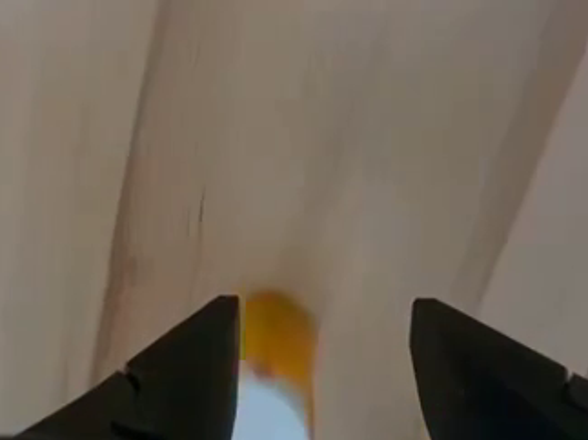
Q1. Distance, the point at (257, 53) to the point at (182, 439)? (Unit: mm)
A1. 142

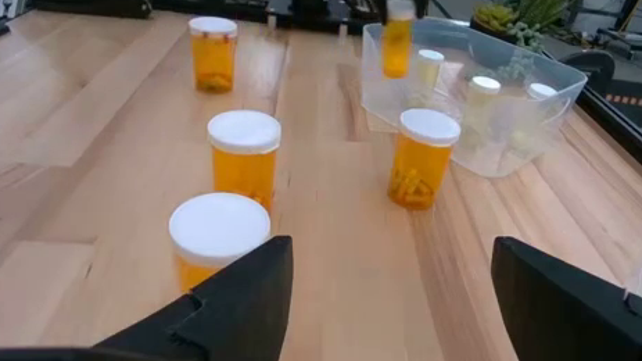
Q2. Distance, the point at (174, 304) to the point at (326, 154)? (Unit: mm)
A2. 338

